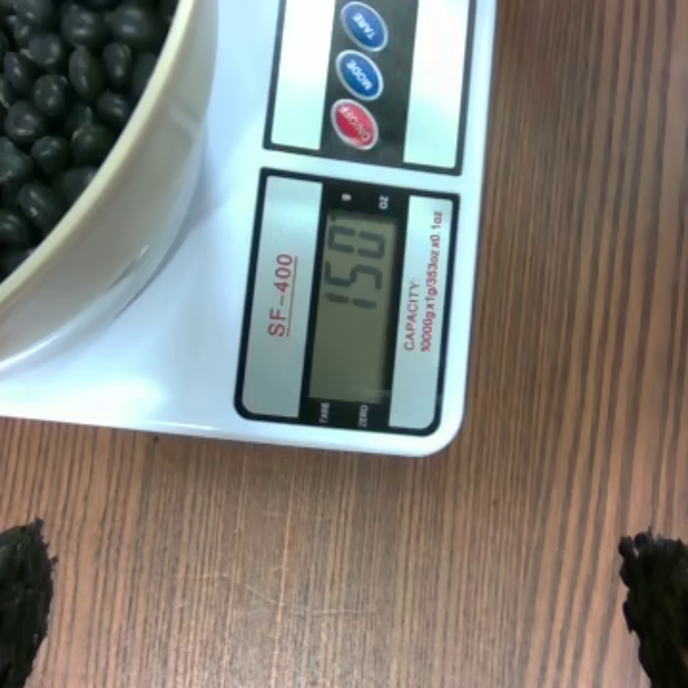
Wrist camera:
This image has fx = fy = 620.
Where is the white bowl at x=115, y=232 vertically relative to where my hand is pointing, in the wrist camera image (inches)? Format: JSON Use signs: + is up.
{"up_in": 1.7}
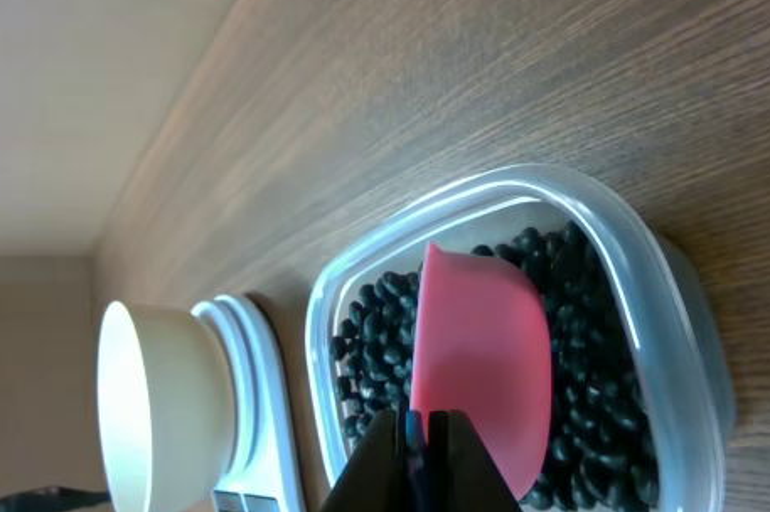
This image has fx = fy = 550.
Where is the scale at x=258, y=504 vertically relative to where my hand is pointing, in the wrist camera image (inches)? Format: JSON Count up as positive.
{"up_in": -11.2}
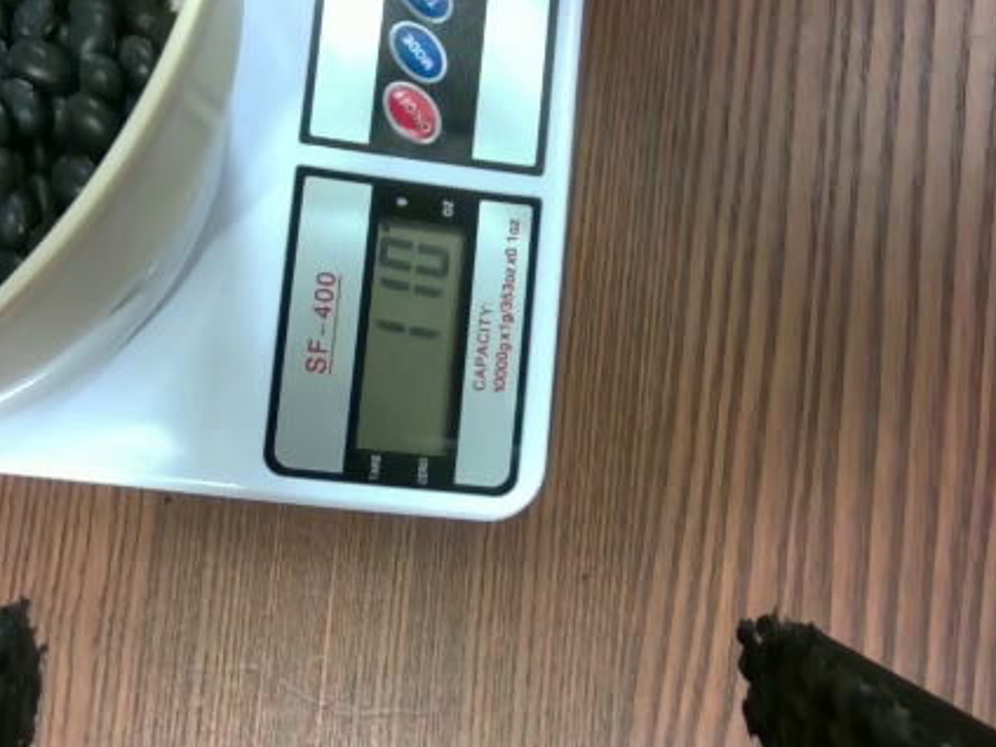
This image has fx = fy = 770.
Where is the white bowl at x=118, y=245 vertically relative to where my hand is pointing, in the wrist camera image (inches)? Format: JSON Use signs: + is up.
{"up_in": 1.7}
